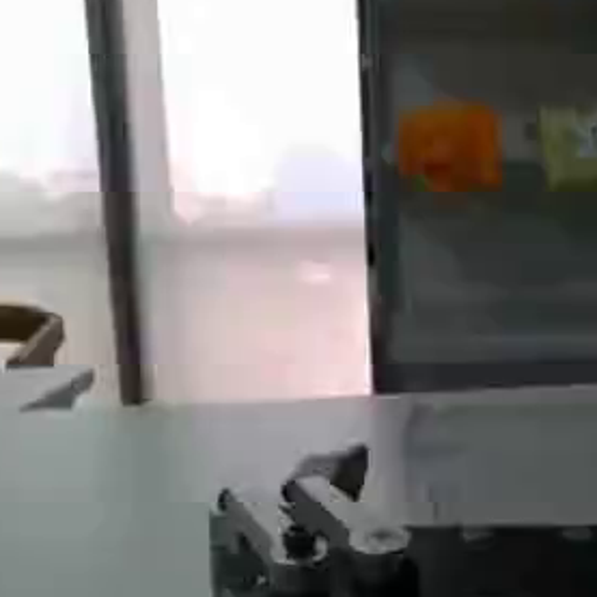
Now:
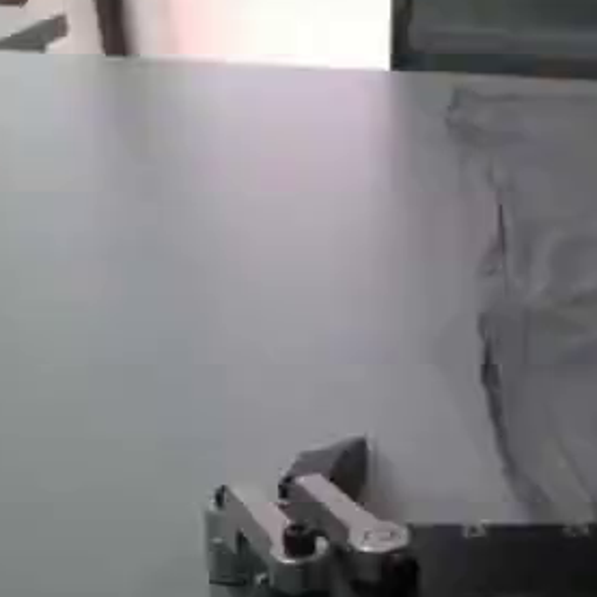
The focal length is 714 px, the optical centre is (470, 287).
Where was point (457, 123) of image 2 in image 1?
[414, 439]
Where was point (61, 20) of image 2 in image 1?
[88, 375]
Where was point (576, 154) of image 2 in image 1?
[509, 456]
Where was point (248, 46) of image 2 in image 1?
[251, 368]
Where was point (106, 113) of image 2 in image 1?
[125, 458]
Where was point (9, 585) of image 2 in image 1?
out of view
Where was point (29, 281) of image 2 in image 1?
out of view
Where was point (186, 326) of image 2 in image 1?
out of view
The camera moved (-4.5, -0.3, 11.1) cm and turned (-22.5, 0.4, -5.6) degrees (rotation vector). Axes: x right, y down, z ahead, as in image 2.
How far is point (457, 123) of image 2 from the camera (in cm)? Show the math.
Match in image 1: (414, 439)
Lens distortion: small
With the camera's turn undone = (414, 439) rotated by (22.5, -0.4, 5.6) degrees = (408, 149)
Parallax in x = 408 - 457 = -49 px
Pixels from centre = 408 - 470 = -62 px
Depth = (focal length × move right - pixels from centre × move ahead) / parallax = (714 × (-4.5) - (-62) × 11.1) / (-49) = (-3213 - (-688.2)) / (-49) = -2524.8 / (-49) = 51.5 cm
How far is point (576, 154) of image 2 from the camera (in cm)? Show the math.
Match in image 1: (509, 456)
Lens distortion: small
With the camera's turn undone = (509, 456) rotated by (22.5, -0.4, 5.6) degrees = (501, 175)
Parallax in x = 501 - 576 = -75 px
Pixels from centre = 501 - 470 = 31 px
Depth = (focal length × move right - pixels from centre × move ahead) / parallax = (714 × (-4.5) - 31 × 11.1) / (-75) = (-3213 - 344.1) / (-75) = -3557.1 / (-75) = 47.4 cm
